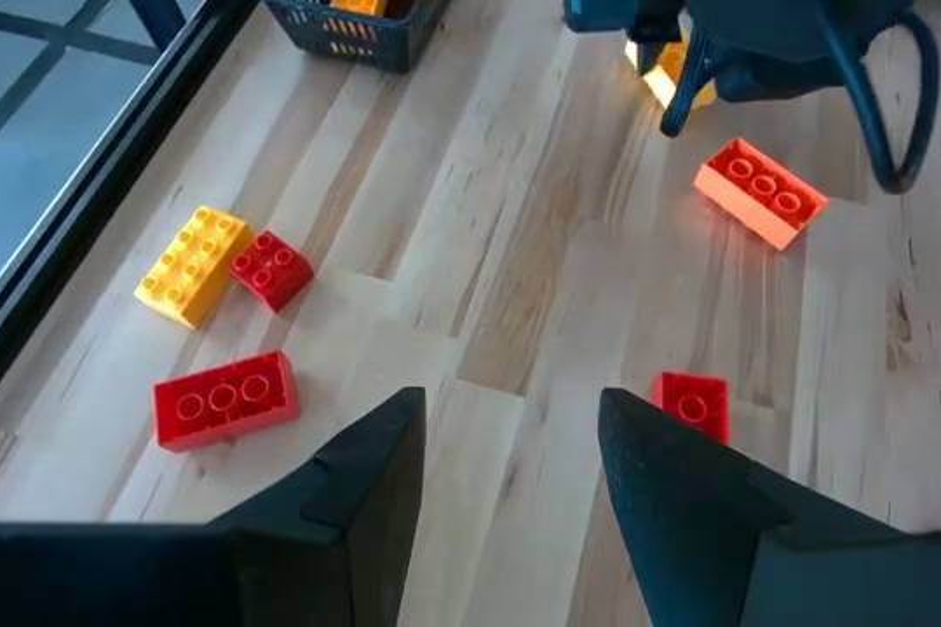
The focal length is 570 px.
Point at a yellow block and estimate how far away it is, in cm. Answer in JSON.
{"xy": [182, 286], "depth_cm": 30.7}
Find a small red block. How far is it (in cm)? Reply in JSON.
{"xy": [270, 269], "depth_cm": 31.1}
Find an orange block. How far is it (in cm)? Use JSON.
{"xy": [743, 182], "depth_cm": 32.6}
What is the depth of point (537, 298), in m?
0.320
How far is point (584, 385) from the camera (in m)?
0.297
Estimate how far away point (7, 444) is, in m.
0.292
